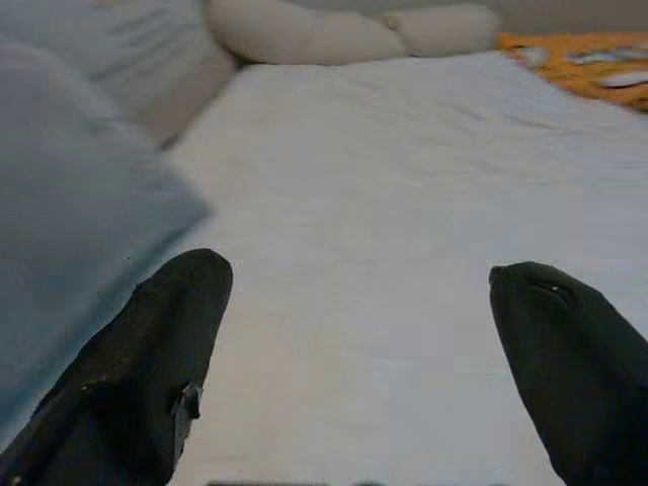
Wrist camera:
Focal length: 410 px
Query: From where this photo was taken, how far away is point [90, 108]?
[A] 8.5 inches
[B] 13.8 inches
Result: [B] 13.8 inches
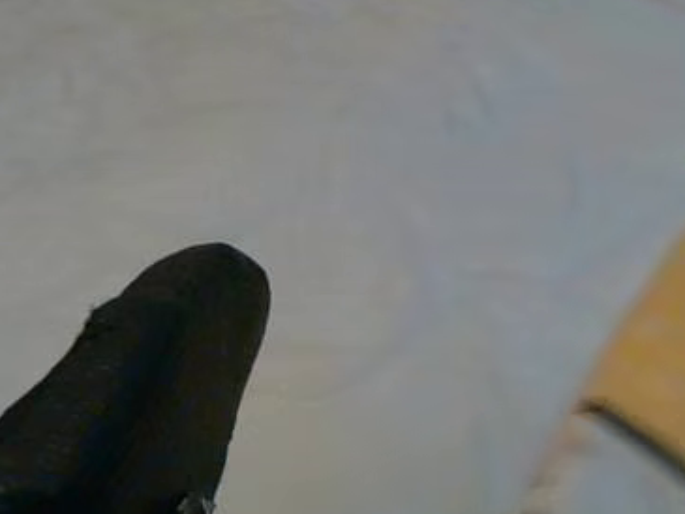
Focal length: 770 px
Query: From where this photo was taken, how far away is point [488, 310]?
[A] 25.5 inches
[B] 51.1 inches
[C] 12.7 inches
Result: [C] 12.7 inches
